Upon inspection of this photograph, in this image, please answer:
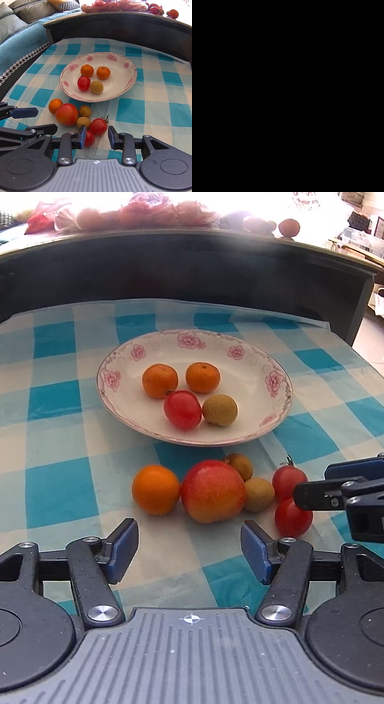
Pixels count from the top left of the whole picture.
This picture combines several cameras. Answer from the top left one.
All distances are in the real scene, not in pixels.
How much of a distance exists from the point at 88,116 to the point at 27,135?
121 mm

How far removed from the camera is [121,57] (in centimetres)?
28.4

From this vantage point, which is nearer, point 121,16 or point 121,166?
point 121,166

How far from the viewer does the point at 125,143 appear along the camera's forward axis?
78 millimetres

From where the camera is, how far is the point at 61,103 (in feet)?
0.72

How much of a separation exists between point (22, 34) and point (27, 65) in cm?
14.8

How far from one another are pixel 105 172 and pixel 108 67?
0.28 meters

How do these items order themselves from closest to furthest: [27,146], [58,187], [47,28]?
[58,187] → [27,146] → [47,28]

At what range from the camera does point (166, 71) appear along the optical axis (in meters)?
0.26

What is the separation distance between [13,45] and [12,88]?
0.17 m

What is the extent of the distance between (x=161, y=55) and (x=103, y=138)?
0.32 metres

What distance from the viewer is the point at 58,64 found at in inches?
14.09

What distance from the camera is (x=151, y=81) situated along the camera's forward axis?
0.821ft

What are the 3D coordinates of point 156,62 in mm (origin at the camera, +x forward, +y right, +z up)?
(295, 186, 107)

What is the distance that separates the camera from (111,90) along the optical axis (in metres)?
0.24

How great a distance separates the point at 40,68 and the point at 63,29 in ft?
0.59

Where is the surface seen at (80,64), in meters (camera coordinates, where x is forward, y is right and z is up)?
(0.308, -0.044, 0.091)

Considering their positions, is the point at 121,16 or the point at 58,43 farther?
the point at 58,43

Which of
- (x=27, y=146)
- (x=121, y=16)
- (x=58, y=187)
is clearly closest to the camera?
(x=58, y=187)

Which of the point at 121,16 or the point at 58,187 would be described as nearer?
the point at 58,187

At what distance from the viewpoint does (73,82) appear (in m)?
0.28

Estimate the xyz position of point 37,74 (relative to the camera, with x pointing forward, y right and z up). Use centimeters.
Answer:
(33.7, -20.3, 7.7)

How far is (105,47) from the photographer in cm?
36.8
